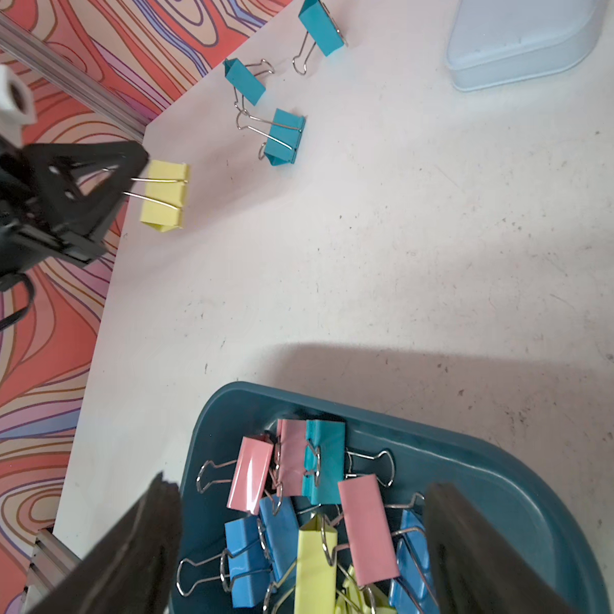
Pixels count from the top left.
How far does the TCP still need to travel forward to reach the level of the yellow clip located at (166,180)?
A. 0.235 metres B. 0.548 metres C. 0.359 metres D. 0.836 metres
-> A. 0.235 metres
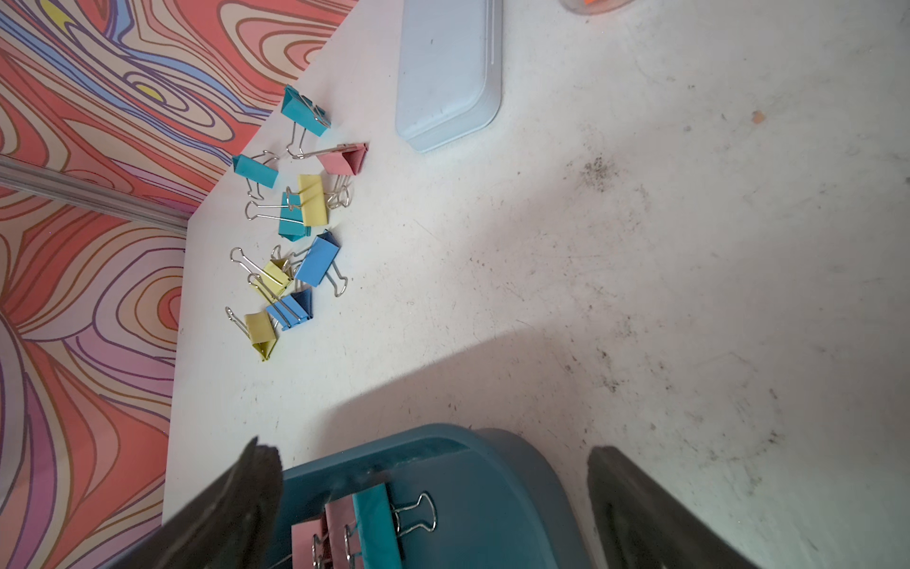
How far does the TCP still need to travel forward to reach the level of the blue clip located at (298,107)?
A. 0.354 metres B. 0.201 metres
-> A. 0.354 metres
